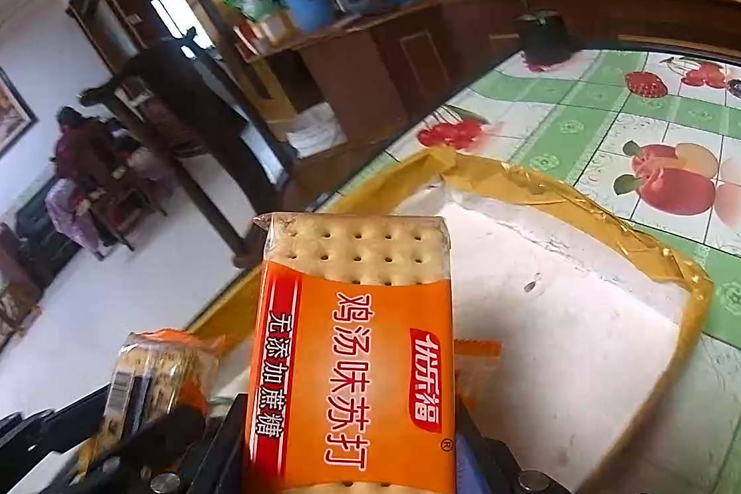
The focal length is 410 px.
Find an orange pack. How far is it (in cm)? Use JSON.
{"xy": [347, 467], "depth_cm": 9.2}
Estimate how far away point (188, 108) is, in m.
0.834
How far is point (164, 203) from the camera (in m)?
3.200
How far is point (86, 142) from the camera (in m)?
2.287
